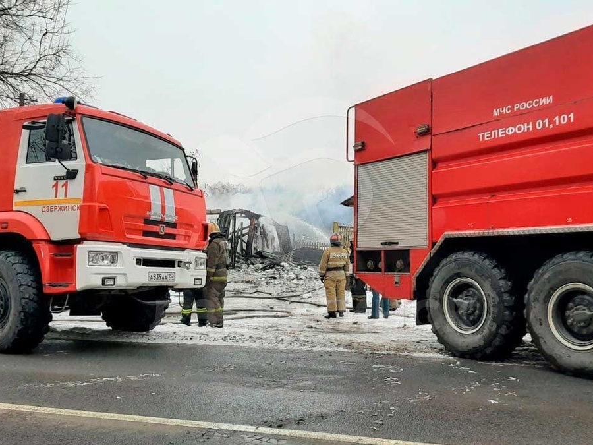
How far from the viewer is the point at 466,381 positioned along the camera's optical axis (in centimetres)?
448

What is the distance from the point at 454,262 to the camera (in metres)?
5.62

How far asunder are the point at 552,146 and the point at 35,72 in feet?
55.0

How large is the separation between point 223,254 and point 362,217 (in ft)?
8.97

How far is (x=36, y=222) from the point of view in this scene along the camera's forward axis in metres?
5.88

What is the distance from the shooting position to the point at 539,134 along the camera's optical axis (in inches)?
195

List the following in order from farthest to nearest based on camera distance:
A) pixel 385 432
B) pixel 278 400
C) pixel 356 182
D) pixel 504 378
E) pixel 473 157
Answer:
pixel 356 182 > pixel 473 157 > pixel 504 378 > pixel 278 400 > pixel 385 432

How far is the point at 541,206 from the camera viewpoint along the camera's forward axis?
4.94 meters

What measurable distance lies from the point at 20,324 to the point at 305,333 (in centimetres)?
371

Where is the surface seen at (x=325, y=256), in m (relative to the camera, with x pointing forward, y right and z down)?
(10.36, 0.58, 0.66)

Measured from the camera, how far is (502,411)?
11.7ft

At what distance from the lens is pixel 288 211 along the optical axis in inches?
1195

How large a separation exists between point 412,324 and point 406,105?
4076mm

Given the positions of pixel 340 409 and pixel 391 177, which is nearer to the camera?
pixel 340 409

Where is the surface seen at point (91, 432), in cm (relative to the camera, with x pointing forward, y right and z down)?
(318, -122, 125)

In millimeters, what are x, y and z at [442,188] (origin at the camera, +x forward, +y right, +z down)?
(5842, 1636, -384)

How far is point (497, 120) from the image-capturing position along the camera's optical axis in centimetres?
532

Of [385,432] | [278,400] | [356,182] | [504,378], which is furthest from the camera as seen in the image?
[356,182]

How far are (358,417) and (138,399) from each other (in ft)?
5.47

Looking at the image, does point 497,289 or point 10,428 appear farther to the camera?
point 497,289

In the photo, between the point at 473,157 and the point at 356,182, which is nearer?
the point at 473,157

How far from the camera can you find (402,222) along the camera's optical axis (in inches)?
248

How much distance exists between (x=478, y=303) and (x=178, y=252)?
3589 millimetres
